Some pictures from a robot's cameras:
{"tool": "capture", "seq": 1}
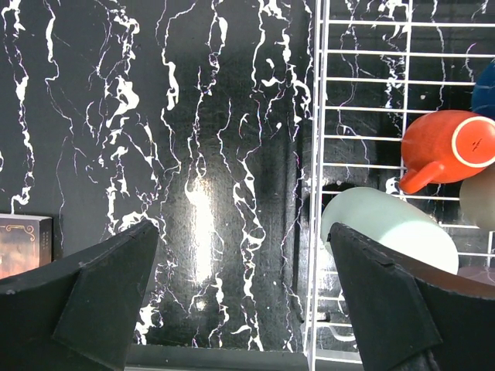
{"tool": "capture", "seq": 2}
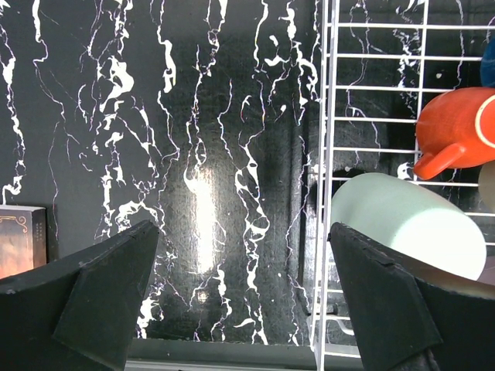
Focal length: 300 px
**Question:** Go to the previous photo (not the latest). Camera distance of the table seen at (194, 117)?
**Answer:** About 33.4 cm

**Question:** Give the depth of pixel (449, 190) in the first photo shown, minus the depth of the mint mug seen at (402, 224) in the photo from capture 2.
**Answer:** 15.6 cm

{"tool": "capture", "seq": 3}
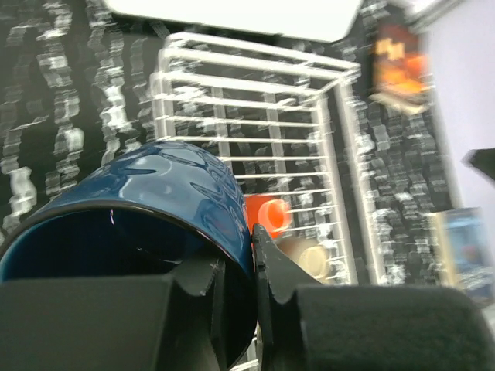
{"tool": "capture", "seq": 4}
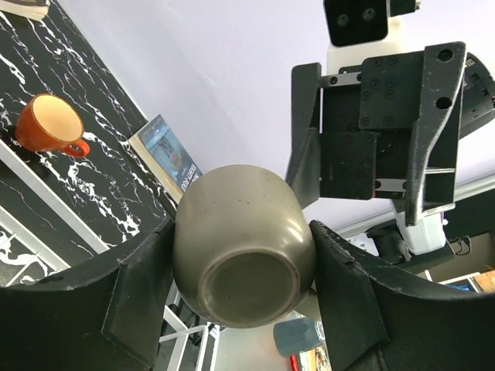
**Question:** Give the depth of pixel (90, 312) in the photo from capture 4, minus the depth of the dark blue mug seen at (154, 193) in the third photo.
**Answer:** -3.2 cm

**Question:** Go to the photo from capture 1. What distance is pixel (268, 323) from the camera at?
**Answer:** About 34.3 cm

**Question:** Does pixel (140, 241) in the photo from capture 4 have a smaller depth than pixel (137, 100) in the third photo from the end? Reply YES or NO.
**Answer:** YES

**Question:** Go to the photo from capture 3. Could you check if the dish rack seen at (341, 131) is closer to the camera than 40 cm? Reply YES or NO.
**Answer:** NO

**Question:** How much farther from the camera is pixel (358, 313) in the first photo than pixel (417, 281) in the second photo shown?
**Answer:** 3.5 cm

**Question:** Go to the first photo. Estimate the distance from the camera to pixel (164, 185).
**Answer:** About 34.0 cm

